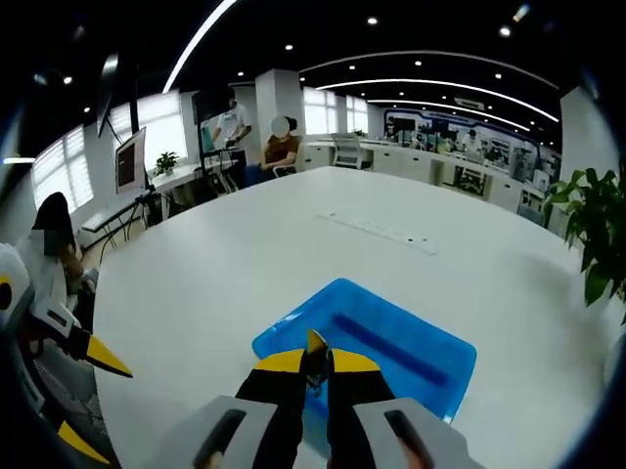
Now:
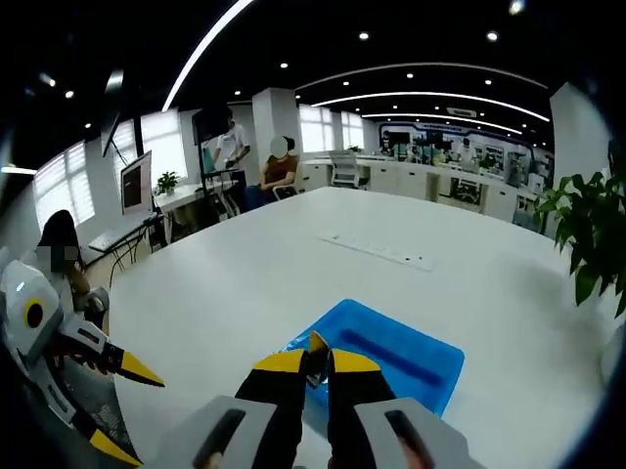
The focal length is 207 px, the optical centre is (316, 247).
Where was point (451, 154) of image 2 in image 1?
[456, 144]
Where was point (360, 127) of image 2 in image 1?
[365, 112]
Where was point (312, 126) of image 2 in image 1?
[316, 109]
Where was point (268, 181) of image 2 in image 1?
[269, 161]
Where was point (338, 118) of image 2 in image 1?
[343, 102]
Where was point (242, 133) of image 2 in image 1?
[243, 113]
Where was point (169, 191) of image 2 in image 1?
[168, 172]
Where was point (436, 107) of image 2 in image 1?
[444, 97]
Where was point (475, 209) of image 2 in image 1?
[480, 198]
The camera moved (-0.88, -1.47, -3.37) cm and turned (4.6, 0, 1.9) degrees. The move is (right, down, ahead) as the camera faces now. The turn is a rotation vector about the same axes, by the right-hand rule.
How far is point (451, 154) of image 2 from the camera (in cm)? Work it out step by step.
In image 1: (456, 144)
Lens distortion: too large to triangulate
Depth by eye ≈ 371.9 cm
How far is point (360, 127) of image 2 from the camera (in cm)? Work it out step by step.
In image 1: (365, 112)
Lens distortion: too large to triangulate
Depth by eye ≈ 533.7 cm
